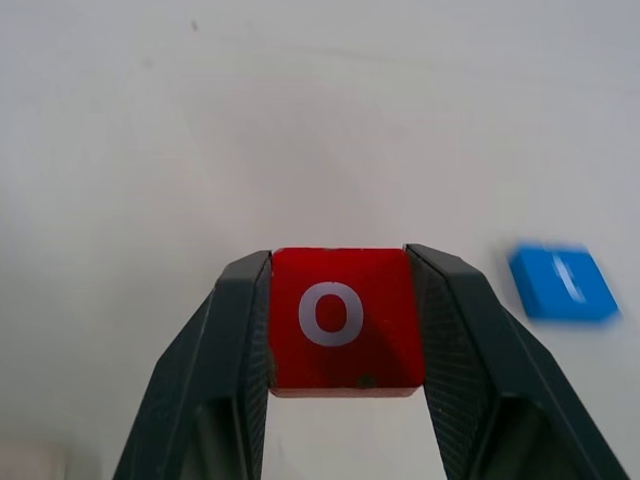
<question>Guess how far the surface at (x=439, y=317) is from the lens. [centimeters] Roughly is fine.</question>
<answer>roughly 8cm</answer>
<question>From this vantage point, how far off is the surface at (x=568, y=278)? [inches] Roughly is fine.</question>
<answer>roughly 7in</answer>
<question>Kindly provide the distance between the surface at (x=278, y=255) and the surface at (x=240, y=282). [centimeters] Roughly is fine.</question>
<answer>roughly 2cm</answer>
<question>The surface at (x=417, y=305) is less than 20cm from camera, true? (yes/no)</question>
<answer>yes</answer>
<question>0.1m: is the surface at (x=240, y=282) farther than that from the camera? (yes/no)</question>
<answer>no</answer>
